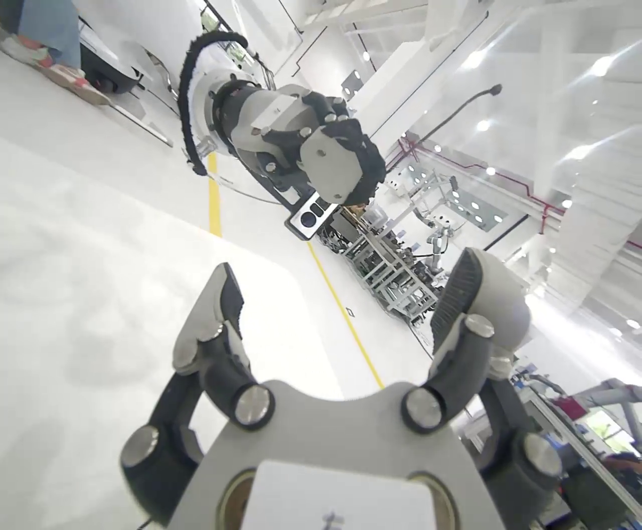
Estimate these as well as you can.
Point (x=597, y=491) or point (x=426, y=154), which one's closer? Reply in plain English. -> Looks like point (x=597, y=491).
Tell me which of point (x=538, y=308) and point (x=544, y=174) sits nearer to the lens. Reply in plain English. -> Point (x=544, y=174), by the look of it.
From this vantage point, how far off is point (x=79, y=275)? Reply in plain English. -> The camera is 0.23m from point (x=79, y=275).
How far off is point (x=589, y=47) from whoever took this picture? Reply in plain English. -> Close to 3.31m.
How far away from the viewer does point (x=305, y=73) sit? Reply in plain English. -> Around 6.33m.
